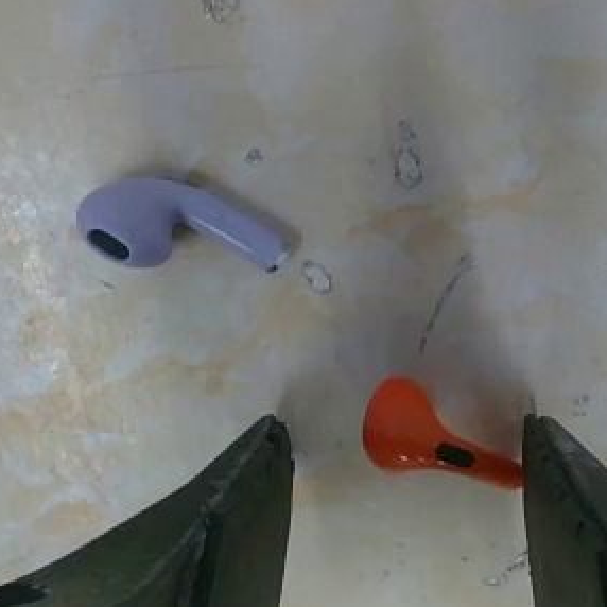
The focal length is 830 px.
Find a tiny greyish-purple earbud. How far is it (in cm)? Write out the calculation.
Pixel: (130, 215)
Opposite edges: (77, 220), (268, 226)
Size in pixels = sqrt((268 - 77)^2 + (226 - 220)^2) = 191 px
Actual size ≈ 2.9 cm
Distance = focal length * actual size / size in pixels = 830 * 2.9 / 191 = 12.6 cm
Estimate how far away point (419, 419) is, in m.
0.150
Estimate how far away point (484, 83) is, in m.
0.131
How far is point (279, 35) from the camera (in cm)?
12.9
